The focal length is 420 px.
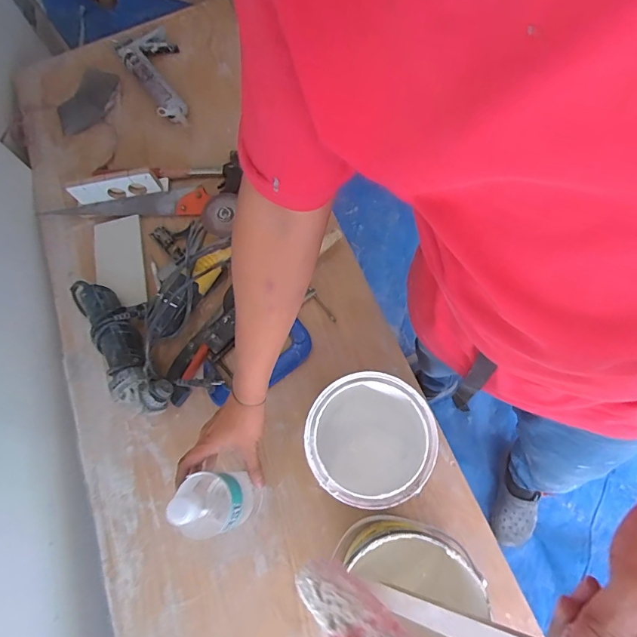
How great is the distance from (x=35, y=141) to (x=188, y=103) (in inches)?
14.91

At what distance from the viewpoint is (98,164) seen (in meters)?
1.029

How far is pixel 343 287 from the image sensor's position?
0.835m

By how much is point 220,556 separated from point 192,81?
105.7cm

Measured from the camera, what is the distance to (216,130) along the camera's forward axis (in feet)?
3.359

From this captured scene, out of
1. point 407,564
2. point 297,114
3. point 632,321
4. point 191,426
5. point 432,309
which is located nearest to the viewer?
point 632,321

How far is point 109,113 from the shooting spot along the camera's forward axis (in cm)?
106.8

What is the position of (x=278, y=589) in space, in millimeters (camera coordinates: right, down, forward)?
(-61, 422, 660)

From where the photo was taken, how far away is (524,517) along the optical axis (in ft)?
3.794

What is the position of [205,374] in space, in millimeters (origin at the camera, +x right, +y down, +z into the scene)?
(-209, 104, 791)

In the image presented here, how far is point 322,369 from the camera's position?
0.784 meters

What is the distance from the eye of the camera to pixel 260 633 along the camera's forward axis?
64.3 cm

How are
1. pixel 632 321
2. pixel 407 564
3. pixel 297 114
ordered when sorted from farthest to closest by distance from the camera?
pixel 407 564
pixel 297 114
pixel 632 321

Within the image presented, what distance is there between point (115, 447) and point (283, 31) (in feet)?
2.385

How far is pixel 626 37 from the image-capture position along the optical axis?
151 mm

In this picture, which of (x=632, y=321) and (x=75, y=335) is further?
(x=75, y=335)

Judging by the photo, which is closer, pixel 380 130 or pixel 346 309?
pixel 380 130

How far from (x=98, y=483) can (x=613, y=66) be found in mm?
855

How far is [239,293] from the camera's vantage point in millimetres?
470

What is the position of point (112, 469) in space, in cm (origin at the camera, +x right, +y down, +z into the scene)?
(-35.7, 26.3, 74.6)

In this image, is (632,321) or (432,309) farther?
(432,309)

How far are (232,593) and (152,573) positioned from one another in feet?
0.432

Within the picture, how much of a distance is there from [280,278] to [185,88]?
33.68 inches
